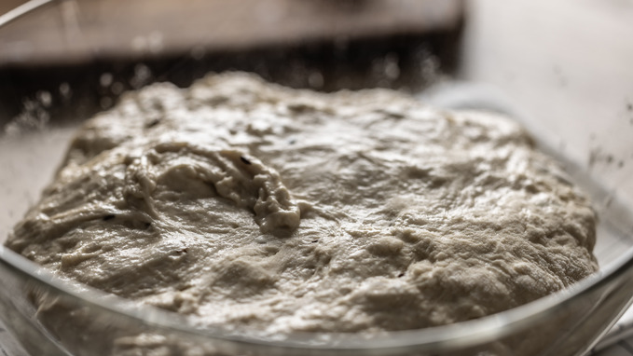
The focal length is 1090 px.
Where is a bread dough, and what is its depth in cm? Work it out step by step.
Position in the image: (309, 209)
Edges: (44, 195), (594, 223)
Apparent size = √((594 - 44)² + (223 - 195)²) = 551 px
True size ≈ 18.5 cm
Distance from the camera = focal length × true size / apparent size = 1090 × 18.5 / 551 = 36.6 cm
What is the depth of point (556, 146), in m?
0.460
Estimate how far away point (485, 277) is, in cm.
33.6
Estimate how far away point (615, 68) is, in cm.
45.6
